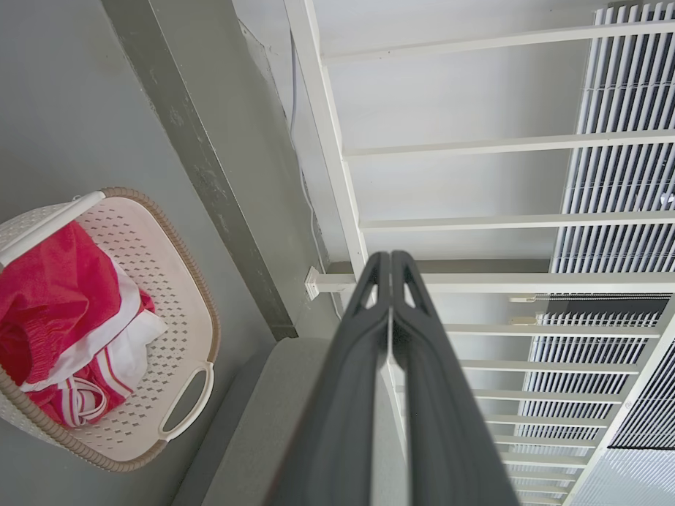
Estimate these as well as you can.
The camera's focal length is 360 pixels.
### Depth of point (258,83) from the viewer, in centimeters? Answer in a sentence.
Looking through the camera, point (258,83) is about 80.3 centimetres away.

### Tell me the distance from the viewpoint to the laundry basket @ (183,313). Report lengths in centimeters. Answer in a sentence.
The laundry basket @ (183,313) appears at a camera distance of 54.3 centimetres.

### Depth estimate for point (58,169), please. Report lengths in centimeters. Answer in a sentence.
Along the camera's viewing axis, point (58,169) is 46.9 centimetres out.

